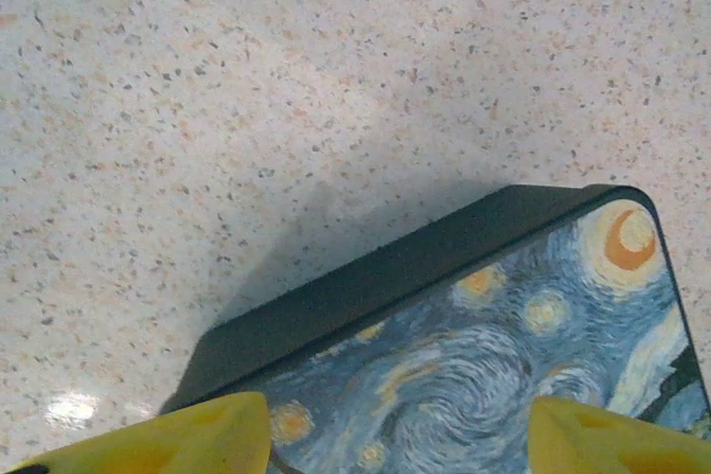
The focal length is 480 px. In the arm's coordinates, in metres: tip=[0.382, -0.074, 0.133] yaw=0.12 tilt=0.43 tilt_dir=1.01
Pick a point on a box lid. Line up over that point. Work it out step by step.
Box lid: pixel (489, 369)
Where the gripper would land: (353, 342)
Gap right in the picture: about 0.043 m
Gap up in the picture: about -0.012 m
Picture right, in the arm's axes = (cos(yaw), sin(yaw)) = (cos(0.12), sin(0.12)) = (0.993, 0.120)
Picture up, in the arm's axes = (-sin(yaw), cos(yaw)) = (-0.120, 0.993)
Move = gap right * picture right + gap up * picture up = 0.043 * (0.993, 0.120) + (-0.012) * (-0.120, 0.993) = (0.044, -0.007) m
Target = tip + move = (0.382, -0.074) + (0.044, -0.007) = (0.426, -0.081) m
Distance to move = sqrt(0.044^2 + (-0.007)^2) = 0.045 m
Already lined up (within 0.02 m)? 0.045 >= 0.02, so no
